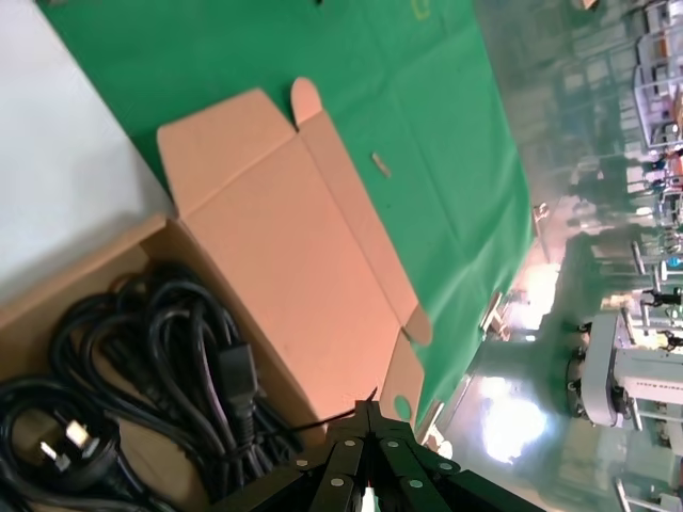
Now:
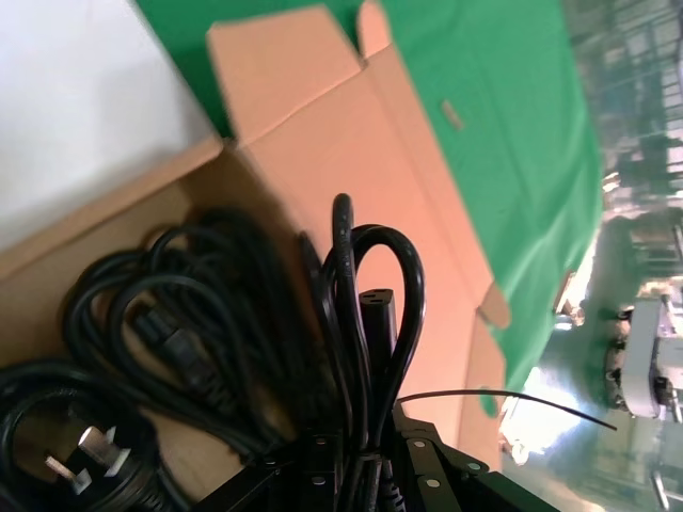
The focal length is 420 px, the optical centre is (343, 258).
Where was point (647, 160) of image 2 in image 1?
[607, 179]
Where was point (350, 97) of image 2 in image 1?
[282, 162]
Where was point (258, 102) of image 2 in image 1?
[199, 182]
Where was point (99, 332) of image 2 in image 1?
[75, 355]
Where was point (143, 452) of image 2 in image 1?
[109, 441]
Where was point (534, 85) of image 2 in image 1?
[462, 133]
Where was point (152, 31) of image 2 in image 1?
[119, 124]
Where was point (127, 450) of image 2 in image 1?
[97, 439]
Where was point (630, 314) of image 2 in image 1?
[589, 326]
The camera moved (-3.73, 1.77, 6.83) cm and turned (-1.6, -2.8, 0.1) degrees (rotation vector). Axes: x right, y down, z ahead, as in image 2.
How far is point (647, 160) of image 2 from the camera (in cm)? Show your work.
Same point in image 1: (607, 179)
Lens distortion: small
Without the rotation = (607, 179) rotated by (1.6, 2.8, -0.1) degrees = (638, 163)
Parallax in x = 638 - 647 = -9 px, too small to triangulate
Depth by eye ≈ 393.5 cm
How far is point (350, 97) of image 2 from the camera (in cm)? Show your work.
Same point in image 1: (282, 162)
Lens distortion: small
Without the rotation = (282, 162) rotated by (1.6, 2.8, -0.1) degrees = (302, 150)
Parallax in y = 150 - 97 = 53 px
Pixels from centre = 150 - 258 = -108 px
Depth = (focal length · move down - pixels from centre · move ahead) / parallax = (420 · 1.77 - (-108) · 6.83) / 53 = (743.4 - (-737.64)) / 53 = 1481.04 / 53 = 27.9 cm
